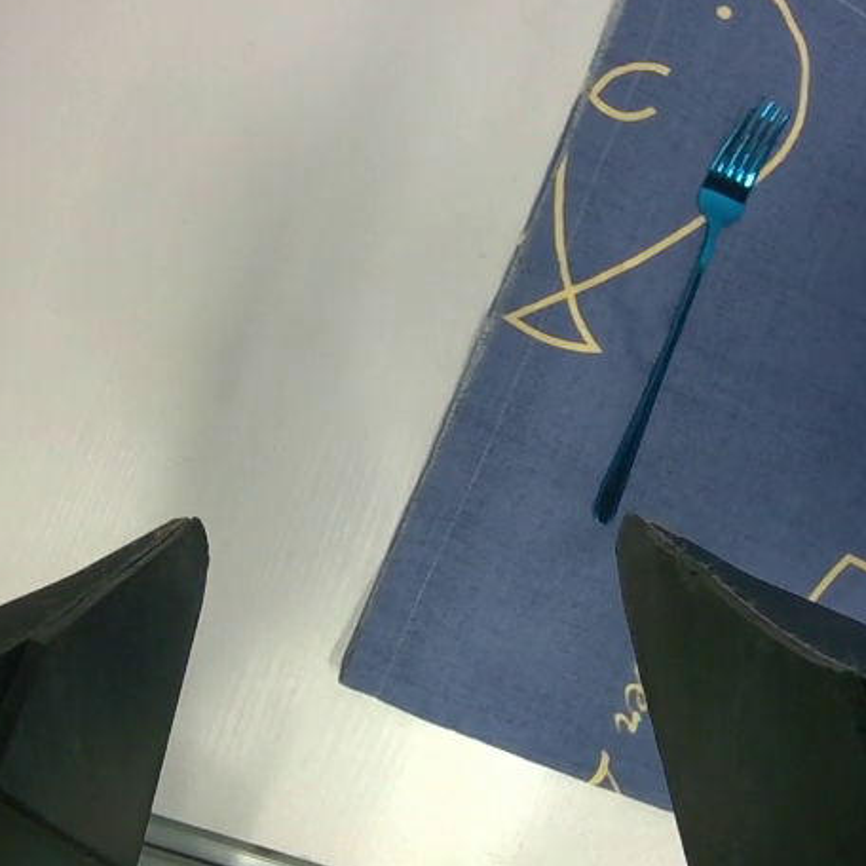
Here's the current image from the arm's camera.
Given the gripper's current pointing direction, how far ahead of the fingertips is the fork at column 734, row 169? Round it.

about 25 centimeters

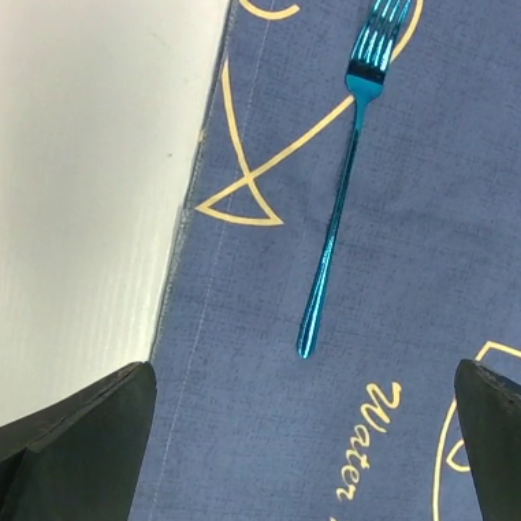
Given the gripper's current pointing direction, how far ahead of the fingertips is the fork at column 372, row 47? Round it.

about 23 centimeters

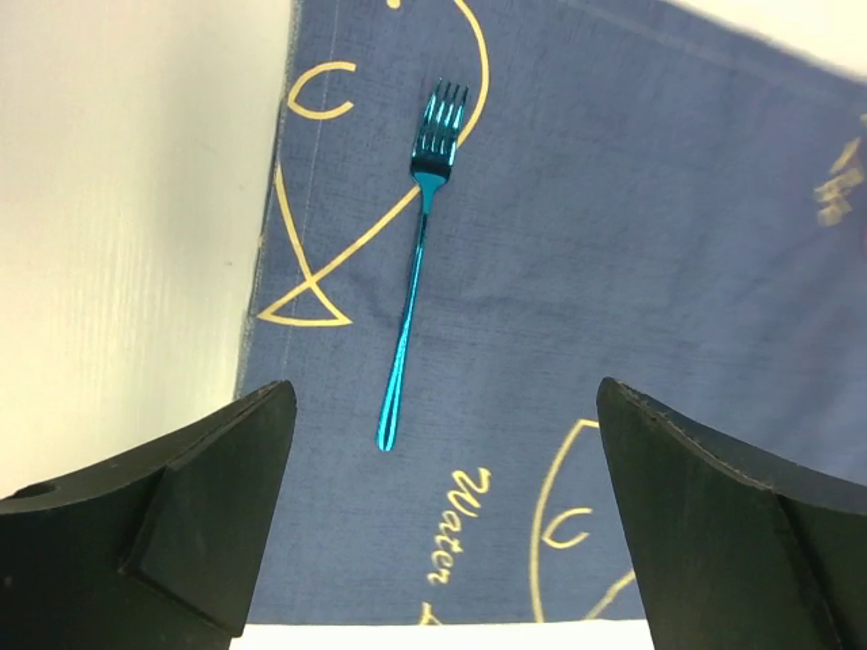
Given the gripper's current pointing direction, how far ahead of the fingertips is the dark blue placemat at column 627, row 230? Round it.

about 19 centimeters

